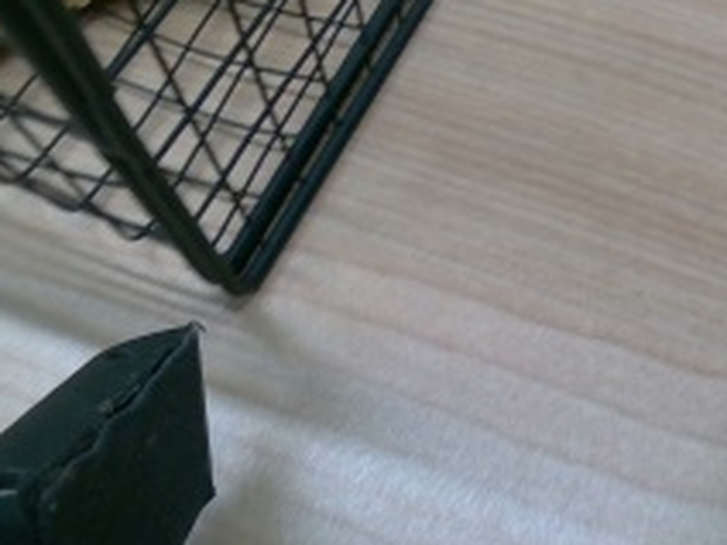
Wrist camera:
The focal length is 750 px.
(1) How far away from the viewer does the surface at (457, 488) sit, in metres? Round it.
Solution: Roughly 0.10 m.
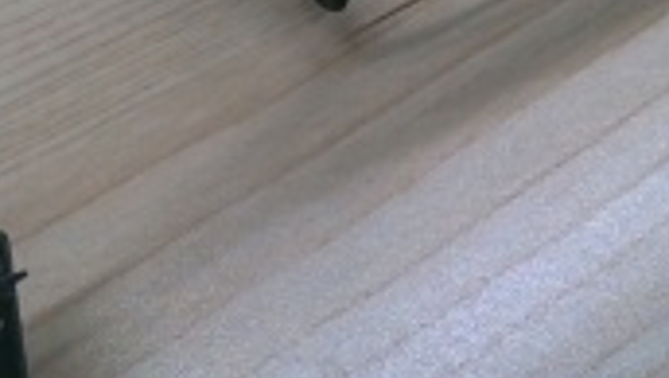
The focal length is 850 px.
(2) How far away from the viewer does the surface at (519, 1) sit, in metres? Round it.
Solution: Roughly 0.12 m.
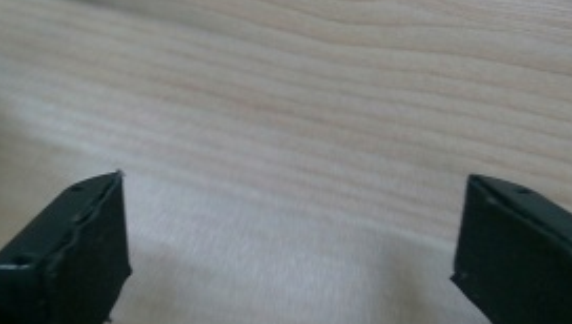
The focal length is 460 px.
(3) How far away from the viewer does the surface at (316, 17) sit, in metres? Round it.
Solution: Roughly 0.15 m.
